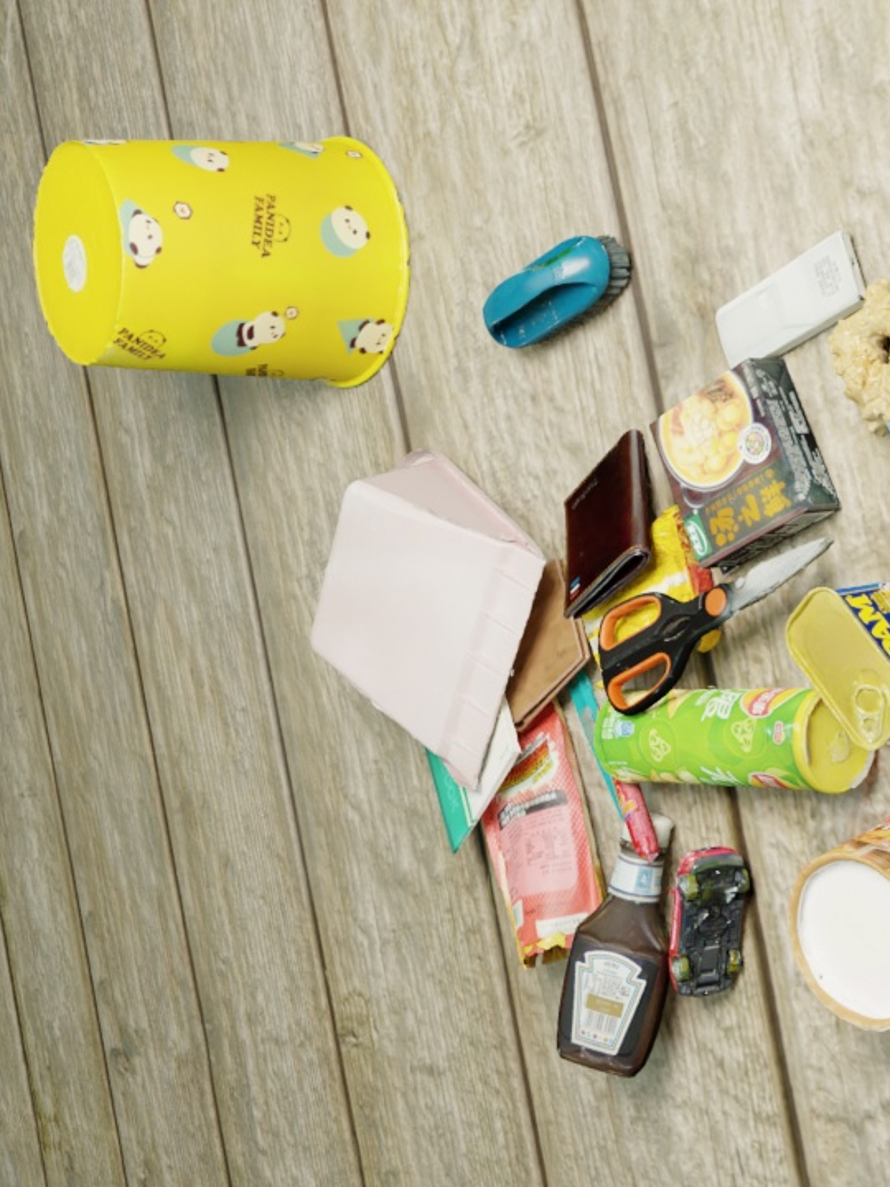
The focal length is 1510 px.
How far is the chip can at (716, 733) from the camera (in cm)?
106.0
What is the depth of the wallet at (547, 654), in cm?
122.8
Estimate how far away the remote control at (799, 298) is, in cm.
100.1
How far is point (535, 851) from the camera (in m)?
1.210
